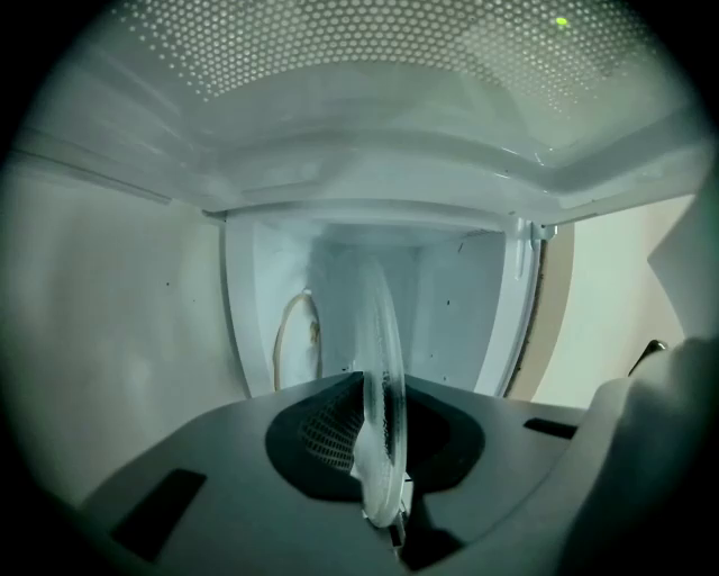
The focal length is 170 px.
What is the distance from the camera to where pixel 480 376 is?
4.43 inches

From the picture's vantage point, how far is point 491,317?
0.360 ft

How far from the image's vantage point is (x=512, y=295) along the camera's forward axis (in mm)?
102

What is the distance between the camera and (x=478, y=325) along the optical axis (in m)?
0.124

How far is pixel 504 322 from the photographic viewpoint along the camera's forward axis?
0.105 meters

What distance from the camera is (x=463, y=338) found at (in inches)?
5.58

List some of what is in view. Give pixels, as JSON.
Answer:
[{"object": "turntable plate", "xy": [382, 372]}]

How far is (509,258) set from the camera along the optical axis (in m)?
0.101

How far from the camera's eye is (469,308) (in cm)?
13.8
